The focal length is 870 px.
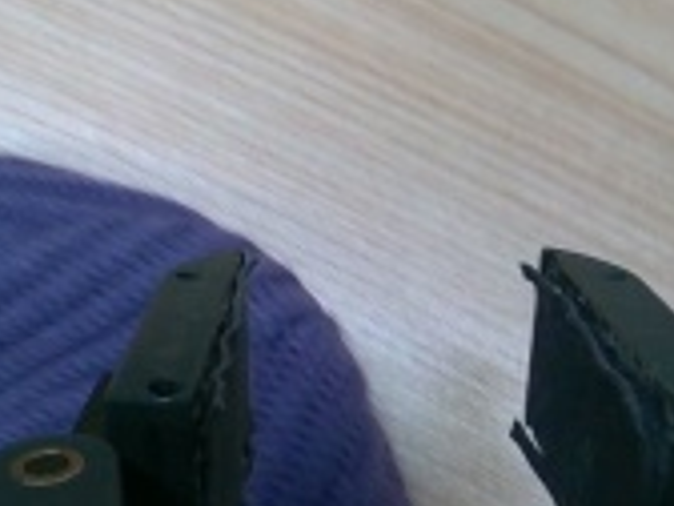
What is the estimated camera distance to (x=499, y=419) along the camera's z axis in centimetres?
14.4

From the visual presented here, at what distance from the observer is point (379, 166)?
0.157 metres

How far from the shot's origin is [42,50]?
0.166 meters

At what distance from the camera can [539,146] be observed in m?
0.156

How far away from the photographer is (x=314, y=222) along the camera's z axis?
0.507 ft

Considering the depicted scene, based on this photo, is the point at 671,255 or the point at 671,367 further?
the point at 671,255

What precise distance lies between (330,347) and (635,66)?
0.250 ft

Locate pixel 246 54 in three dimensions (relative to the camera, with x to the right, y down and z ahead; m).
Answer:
(-0.017, -0.037, 0.163)

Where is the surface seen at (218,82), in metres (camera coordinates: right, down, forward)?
(-0.022, -0.032, 0.162)

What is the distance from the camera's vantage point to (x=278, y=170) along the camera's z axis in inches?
6.19

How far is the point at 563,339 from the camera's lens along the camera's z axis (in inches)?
3.75

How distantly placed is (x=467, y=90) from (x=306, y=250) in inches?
1.64

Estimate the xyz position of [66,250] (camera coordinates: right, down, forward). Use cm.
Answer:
(-4.3, 0.0, 13.8)

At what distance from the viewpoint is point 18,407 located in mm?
127

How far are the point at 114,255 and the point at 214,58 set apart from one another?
47mm

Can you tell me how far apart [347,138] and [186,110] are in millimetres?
30

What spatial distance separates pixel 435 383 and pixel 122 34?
88 millimetres

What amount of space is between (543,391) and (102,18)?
112mm

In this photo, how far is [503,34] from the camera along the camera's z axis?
16.2 cm

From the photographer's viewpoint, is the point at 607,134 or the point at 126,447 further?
the point at 607,134
